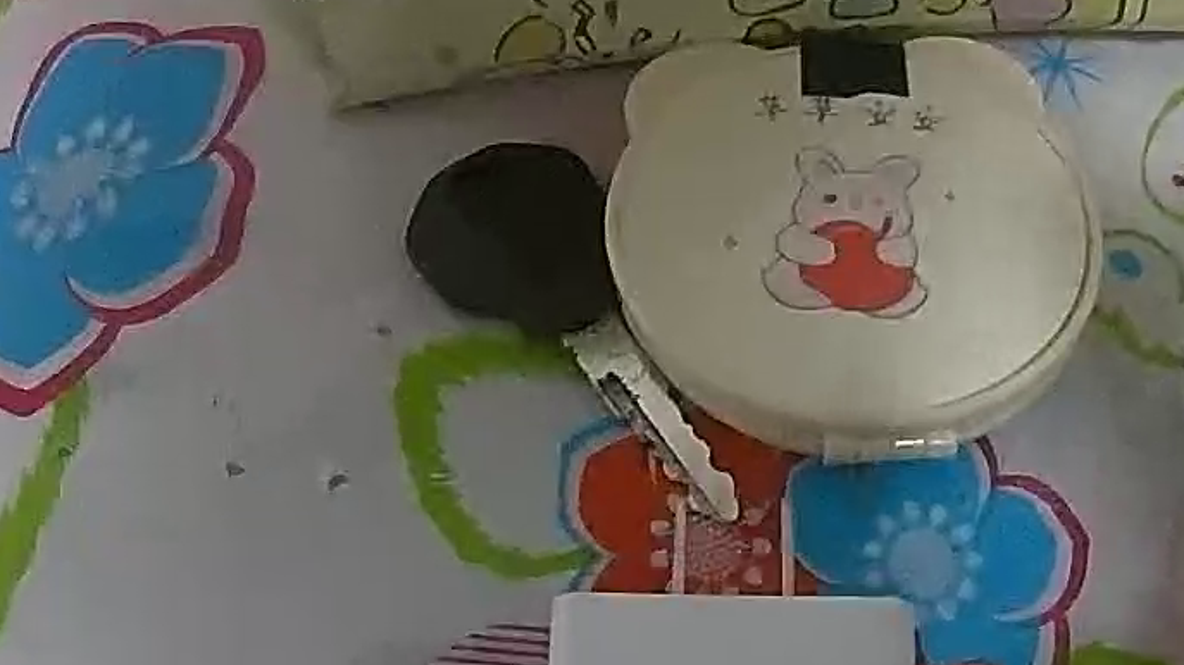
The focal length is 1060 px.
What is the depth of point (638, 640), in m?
0.107
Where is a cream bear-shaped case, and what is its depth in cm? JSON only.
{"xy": [855, 242], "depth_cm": 14.9}
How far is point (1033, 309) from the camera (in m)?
0.144
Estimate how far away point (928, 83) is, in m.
0.164
